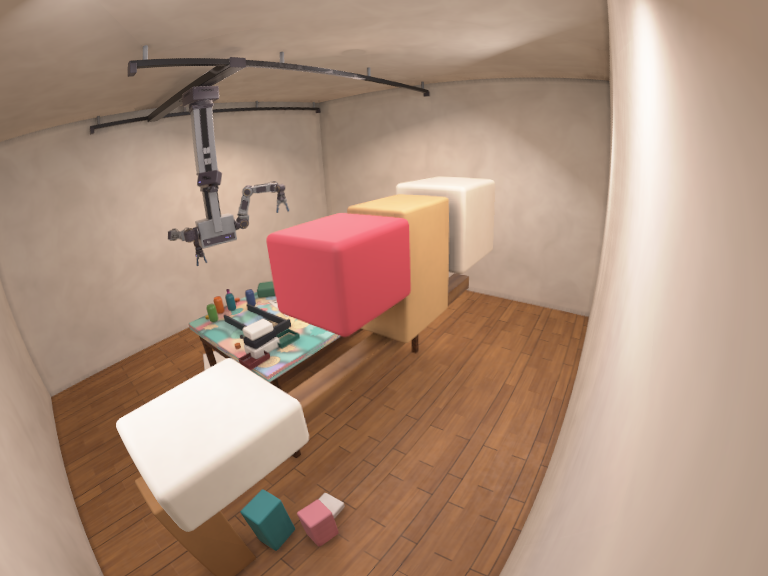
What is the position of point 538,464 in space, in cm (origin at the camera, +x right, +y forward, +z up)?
(95.6, 179.3, -109.2)

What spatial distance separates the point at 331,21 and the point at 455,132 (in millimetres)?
2391

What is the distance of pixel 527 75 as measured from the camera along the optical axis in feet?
9.22

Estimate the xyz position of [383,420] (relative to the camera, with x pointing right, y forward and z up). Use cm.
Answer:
(-0.4, 229.8, -92.9)

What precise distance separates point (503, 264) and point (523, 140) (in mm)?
1442

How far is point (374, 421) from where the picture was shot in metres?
2.29

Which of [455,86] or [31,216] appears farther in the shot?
[455,86]

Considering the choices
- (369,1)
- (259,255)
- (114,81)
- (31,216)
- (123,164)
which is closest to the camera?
(369,1)

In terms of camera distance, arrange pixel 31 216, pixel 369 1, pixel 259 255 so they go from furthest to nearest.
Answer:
1. pixel 259 255
2. pixel 31 216
3. pixel 369 1

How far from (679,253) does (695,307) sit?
0.07 meters

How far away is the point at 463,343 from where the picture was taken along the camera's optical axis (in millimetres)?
3158

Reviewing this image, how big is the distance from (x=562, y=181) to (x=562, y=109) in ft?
2.49

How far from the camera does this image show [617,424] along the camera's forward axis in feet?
0.80

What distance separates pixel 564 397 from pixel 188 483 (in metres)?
2.67

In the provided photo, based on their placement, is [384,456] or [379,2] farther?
[384,456]

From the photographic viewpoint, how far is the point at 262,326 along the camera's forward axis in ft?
5.83

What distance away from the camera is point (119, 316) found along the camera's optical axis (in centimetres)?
291.6

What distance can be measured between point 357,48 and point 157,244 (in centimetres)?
281.9

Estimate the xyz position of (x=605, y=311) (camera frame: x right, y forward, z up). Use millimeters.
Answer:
(615, 821, -65)

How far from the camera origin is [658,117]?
237 mm

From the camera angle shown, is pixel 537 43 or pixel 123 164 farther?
pixel 123 164

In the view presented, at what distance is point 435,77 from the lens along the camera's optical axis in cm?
320.0

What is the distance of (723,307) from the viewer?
86 mm
